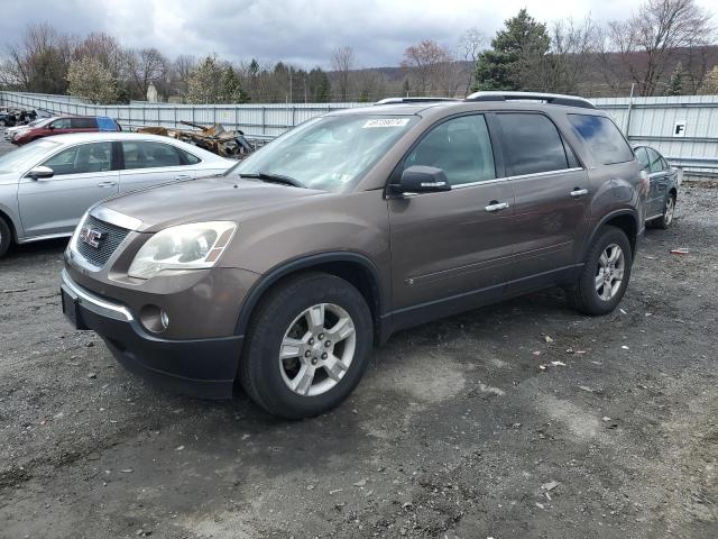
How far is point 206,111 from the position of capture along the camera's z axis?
33.3 m

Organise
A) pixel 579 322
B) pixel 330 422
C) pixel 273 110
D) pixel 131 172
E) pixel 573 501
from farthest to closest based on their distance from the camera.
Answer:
1. pixel 273 110
2. pixel 131 172
3. pixel 579 322
4. pixel 330 422
5. pixel 573 501

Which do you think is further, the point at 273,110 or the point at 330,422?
the point at 273,110

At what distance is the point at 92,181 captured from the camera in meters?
7.72

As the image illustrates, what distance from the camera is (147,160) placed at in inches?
325

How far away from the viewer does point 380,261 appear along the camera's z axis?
3.62 metres

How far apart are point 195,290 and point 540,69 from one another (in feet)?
120

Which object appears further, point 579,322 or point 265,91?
point 265,91

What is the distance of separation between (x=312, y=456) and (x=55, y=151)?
6.30 metres

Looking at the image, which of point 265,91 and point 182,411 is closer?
point 182,411

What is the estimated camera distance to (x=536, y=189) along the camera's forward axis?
4555mm

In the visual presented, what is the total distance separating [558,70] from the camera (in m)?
35.4

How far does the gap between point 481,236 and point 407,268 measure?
28.2 inches

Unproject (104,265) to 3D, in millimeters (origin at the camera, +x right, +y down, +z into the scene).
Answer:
(-1390, -21, 3246)

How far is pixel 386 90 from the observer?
52188mm

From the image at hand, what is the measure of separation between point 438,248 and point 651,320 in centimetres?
281

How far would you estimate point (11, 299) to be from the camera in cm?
588

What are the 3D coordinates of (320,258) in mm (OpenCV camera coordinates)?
(-216, -59, 3312)

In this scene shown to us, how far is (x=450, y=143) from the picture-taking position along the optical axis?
13.5ft

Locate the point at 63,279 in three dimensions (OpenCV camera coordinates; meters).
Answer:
(-1.86, 0.06, 3.74)

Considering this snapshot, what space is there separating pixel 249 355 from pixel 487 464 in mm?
1366

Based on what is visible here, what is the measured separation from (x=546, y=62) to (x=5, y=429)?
37.7 metres

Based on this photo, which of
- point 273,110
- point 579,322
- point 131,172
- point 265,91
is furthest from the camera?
point 265,91
